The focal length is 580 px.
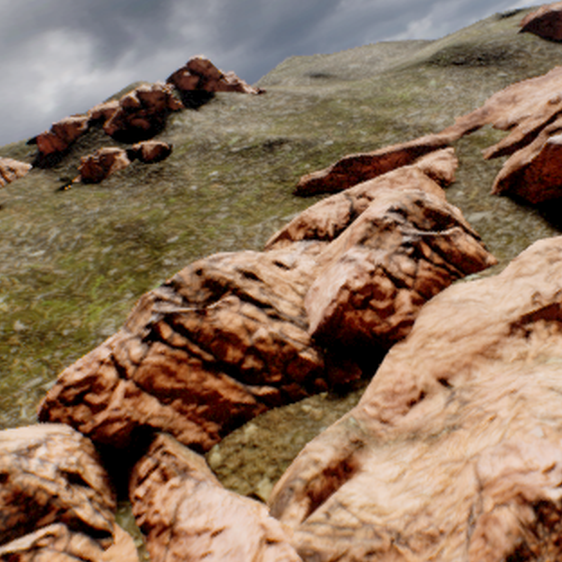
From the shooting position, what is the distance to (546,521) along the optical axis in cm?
1980

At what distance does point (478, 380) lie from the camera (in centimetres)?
3163

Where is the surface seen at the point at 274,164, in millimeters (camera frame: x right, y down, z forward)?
(-553, -14269, 69412)

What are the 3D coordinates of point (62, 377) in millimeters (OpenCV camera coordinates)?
(-13032, 5523, 39129)

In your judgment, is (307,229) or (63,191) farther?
(63,191)

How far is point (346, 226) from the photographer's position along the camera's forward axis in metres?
50.9

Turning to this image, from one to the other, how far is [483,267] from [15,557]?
104ft

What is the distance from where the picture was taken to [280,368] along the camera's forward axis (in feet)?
124

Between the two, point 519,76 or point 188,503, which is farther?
point 519,76

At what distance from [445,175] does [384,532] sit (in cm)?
3790

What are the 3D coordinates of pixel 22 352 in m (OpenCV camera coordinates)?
(-19.62, 5.03, 49.83)

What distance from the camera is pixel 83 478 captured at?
3462 cm

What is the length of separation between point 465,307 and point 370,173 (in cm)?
2802

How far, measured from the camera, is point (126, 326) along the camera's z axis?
42120 mm

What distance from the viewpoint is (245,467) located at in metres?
34.2

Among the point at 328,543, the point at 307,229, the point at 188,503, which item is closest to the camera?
the point at 328,543

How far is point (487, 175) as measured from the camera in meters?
53.2

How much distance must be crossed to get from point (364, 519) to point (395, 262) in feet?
58.6

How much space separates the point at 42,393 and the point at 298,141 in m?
41.4

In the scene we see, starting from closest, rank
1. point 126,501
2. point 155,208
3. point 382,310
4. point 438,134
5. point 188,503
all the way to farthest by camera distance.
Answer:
1. point 188,503
2. point 126,501
3. point 382,310
4. point 438,134
5. point 155,208

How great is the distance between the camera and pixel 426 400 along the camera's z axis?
32.4 m

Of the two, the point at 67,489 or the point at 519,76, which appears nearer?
the point at 67,489

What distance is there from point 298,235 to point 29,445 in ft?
84.4
